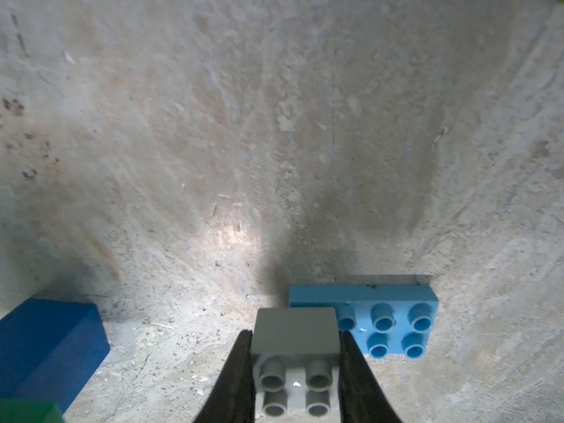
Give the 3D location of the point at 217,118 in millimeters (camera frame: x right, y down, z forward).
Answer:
(-21, -29, 82)

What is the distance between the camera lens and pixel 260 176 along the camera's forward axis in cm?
8.9

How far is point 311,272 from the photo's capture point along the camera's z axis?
0.346ft

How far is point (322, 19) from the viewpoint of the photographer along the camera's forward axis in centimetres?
6.8

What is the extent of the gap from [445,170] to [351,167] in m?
0.034

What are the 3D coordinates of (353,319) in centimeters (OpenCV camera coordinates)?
(3.1, 4.3, 9.9)

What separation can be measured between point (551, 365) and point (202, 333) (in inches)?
7.47

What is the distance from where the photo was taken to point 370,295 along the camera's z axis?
0.331 feet

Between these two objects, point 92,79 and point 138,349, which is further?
point 138,349

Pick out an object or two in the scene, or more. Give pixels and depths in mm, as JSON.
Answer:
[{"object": "worktop", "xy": [283, 146], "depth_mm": 84}]

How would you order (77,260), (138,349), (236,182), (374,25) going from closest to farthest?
(374,25) → (236,182) → (77,260) → (138,349)

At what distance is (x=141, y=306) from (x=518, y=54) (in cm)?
17.3

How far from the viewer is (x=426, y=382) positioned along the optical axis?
13.2 centimetres

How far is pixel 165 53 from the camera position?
7.5cm

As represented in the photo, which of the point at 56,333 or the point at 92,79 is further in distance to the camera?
the point at 56,333

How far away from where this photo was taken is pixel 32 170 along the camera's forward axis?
9.5 cm

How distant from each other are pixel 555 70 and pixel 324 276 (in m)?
0.103

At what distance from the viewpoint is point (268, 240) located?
0.100m
